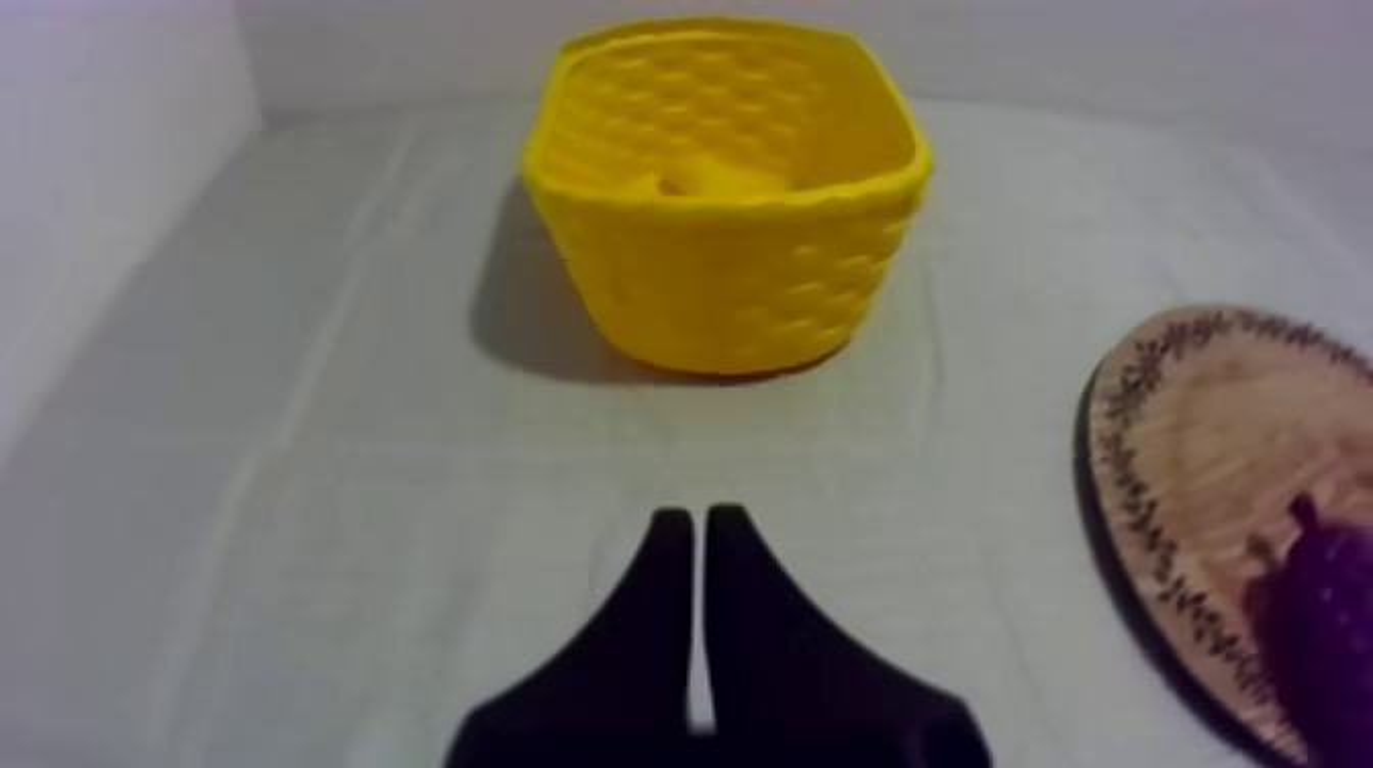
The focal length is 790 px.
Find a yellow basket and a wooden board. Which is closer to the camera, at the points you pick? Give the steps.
Yellow basket: pixel (726, 154), depth ≈ 51.7 cm
Wooden board: pixel (1226, 401), depth ≈ 38.0 cm
Compare the depths: 38.0 < 51.7
Answer: wooden board
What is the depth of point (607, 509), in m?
0.328
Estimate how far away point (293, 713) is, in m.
0.251
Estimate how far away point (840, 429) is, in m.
0.370
